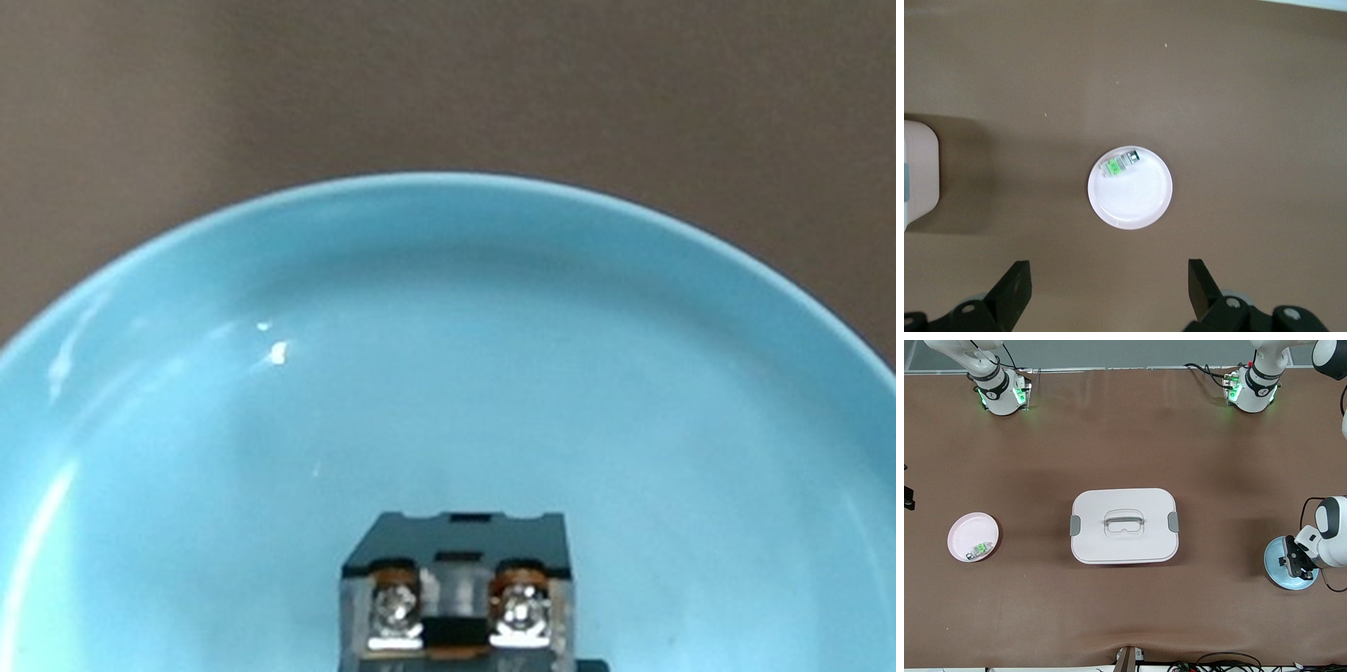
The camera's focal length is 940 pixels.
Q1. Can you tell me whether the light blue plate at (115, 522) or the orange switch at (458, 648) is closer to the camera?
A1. The closer one is the orange switch.

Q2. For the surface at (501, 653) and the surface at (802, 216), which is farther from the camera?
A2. The surface at (802, 216) is the more distant one.

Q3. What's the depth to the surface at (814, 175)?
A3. Roughly 16 centimeters from the viewpoint.

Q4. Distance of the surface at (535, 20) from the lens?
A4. Its depth is about 16 centimeters.

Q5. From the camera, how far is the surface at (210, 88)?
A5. It's 16 centimeters away.

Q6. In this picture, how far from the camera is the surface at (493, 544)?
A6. It's roughly 13 centimeters from the lens.

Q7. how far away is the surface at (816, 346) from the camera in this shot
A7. Its depth is about 14 centimeters.

